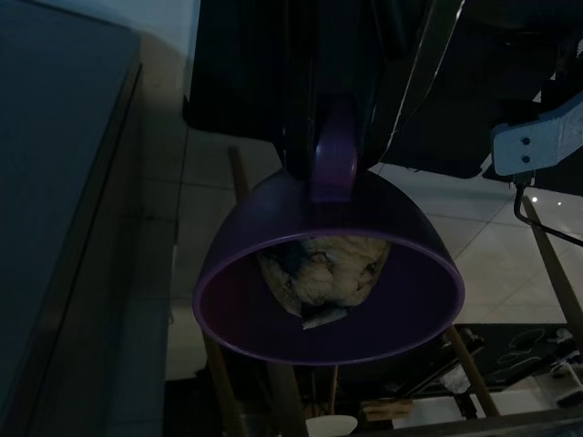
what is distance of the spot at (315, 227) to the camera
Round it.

approx. 3 in

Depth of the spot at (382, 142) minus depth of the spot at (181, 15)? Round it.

approx. -24 in

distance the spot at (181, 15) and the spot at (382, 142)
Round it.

approx. 30 in

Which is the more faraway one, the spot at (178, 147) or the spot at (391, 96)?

the spot at (178, 147)

